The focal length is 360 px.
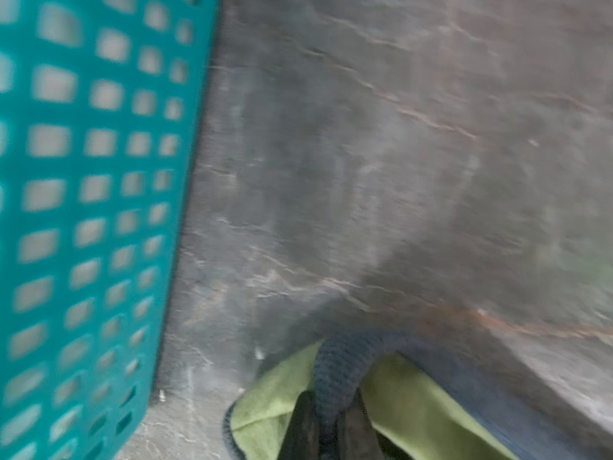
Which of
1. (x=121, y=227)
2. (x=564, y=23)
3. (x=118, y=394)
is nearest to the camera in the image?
(x=564, y=23)

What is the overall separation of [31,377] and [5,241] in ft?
0.117

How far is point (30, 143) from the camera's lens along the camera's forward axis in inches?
3.02

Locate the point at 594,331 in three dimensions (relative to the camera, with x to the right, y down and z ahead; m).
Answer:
(0.074, 0.024, 0.089)

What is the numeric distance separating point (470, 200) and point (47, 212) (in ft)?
0.344

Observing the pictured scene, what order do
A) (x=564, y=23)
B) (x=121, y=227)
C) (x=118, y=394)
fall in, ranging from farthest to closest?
(x=118, y=394)
(x=121, y=227)
(x=564, y=23)

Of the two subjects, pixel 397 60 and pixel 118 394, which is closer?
pixel 397 60

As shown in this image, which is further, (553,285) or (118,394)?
(118,394)

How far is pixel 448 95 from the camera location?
0.099 meters

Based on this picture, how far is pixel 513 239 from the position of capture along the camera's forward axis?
0.313ft

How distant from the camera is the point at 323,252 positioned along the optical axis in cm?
11.9

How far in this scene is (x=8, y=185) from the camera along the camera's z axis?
7.5cm

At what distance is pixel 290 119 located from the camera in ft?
0.393

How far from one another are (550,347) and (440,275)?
3.3 cm

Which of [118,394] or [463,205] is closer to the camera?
[463,205]

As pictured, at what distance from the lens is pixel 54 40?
0.075 metres

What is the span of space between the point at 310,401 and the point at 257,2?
4.56 inches

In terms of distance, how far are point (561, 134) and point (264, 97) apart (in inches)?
3.49

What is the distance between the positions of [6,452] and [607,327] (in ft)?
0.491

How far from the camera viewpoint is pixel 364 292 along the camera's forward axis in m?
0.115

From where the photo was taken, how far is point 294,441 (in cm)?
7.9

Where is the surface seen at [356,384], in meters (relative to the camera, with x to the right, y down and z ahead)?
(0.013, 0.037, 0.093)

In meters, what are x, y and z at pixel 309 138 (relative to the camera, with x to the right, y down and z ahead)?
(0.001, -0.028, 0.118)
